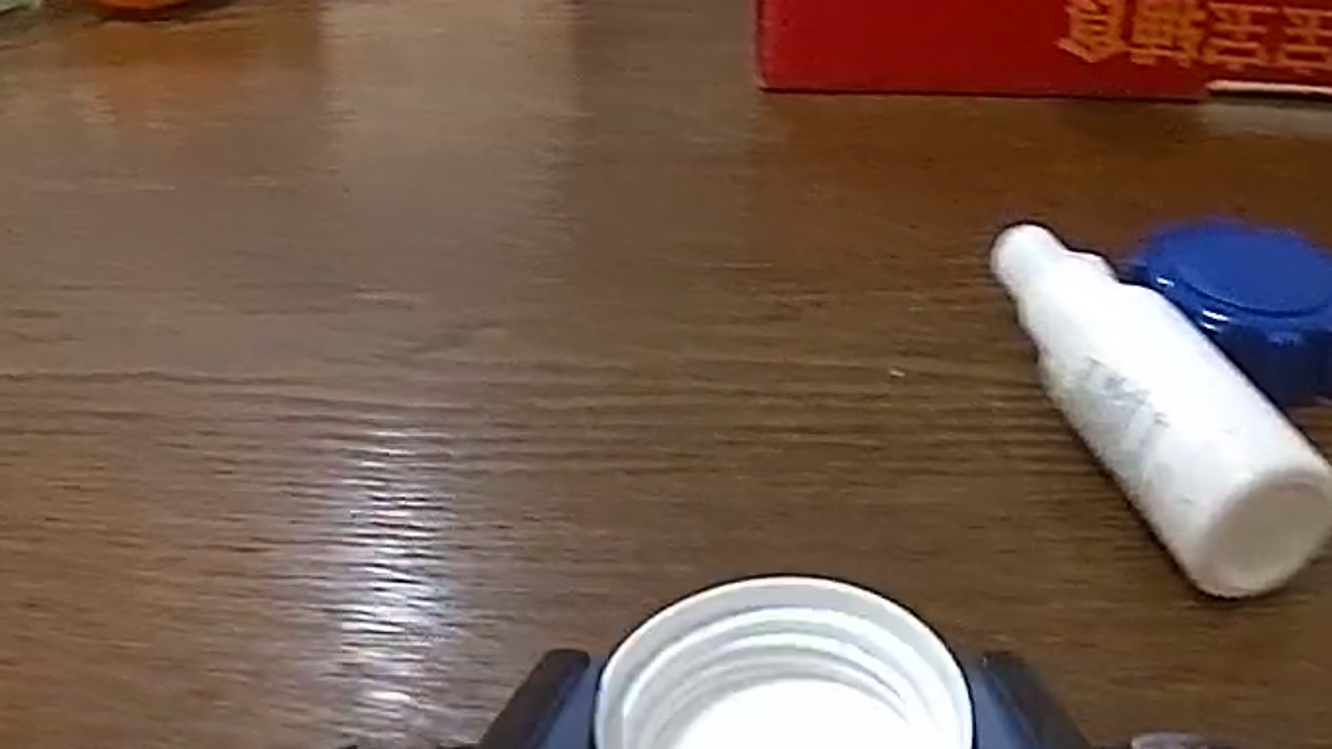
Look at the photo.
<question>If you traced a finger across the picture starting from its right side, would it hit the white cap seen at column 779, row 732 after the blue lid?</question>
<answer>Yes.</answer>
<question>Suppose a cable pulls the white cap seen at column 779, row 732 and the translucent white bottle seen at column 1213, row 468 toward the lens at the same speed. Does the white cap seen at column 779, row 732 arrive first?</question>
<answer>Yes.</answer>
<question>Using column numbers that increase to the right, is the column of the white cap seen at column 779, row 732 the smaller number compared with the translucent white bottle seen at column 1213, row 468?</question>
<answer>Yes.</answer>
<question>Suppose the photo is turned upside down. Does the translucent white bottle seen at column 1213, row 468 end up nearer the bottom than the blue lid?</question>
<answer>No.</answer>
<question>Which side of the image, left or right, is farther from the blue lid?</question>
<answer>Left.</answer>
